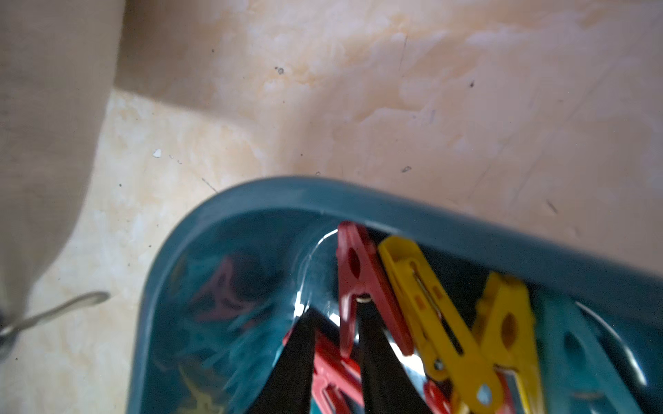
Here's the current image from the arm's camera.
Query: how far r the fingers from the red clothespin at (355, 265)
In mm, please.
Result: around 28mm
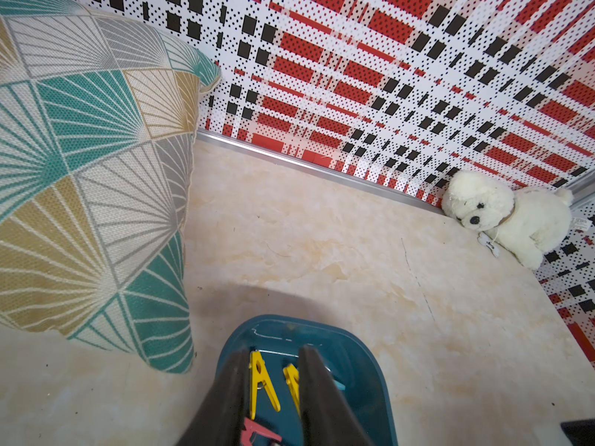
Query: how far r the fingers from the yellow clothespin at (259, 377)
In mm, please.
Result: around 195mm
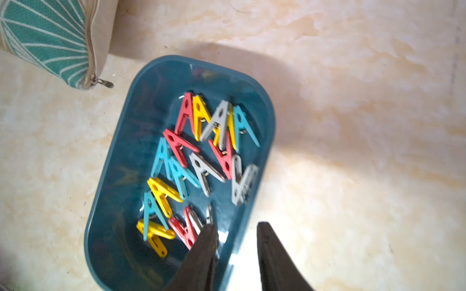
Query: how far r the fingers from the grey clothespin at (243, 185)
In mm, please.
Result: around 107mm
